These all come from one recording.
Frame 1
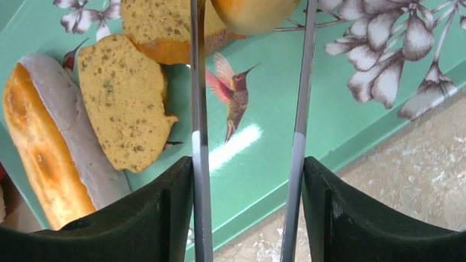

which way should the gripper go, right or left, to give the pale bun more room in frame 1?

right

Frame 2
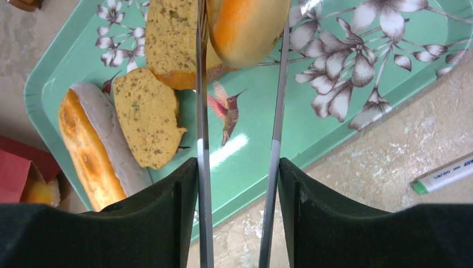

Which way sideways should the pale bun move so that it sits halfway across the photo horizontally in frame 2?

right

